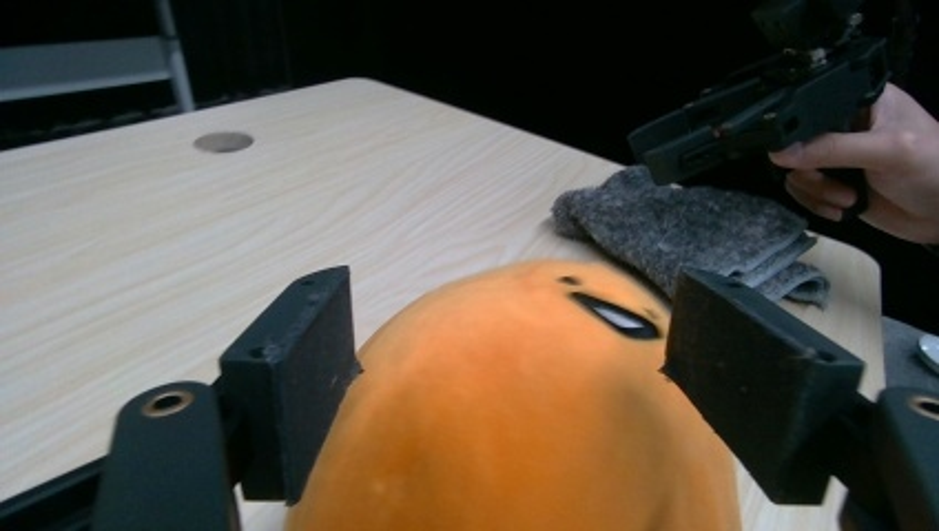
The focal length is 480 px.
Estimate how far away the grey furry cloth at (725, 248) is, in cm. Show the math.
Actual span ≈ 18.7 cm
Edges: (555, 205), (823, 274)
Apparent span = sqrt((823 - 555)^2 + (274 - 205)^2) = 277 px
Distance = focal length * actual span / apparent span = 480 * 18.7 / 277 = 32.4 cm
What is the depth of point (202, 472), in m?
0.050
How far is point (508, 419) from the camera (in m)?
0.096
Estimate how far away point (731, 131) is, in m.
0.274
